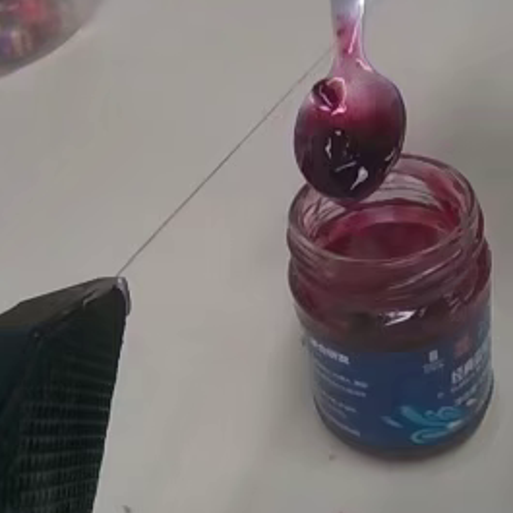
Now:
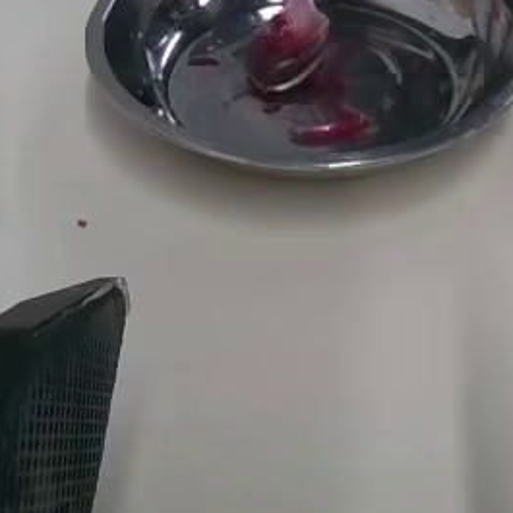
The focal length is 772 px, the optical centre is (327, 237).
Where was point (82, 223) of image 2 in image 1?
out of view
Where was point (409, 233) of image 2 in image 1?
out of view
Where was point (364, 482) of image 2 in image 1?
out of view
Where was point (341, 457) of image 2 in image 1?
out of view
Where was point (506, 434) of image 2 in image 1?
out of view
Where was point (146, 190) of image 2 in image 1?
out of view
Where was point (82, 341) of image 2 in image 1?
on the gripper
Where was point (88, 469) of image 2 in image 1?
on the gripper
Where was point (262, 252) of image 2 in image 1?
out of view
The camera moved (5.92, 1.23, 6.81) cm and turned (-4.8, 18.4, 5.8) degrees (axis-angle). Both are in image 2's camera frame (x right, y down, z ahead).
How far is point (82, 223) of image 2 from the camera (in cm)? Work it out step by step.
Match in image 1: out of view, so can't triangulate
Depth ≈ 20.9 cm
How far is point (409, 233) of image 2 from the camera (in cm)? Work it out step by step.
Match in image 1: out of view, so can't triangulate
Depth ≈ 20.8 cm
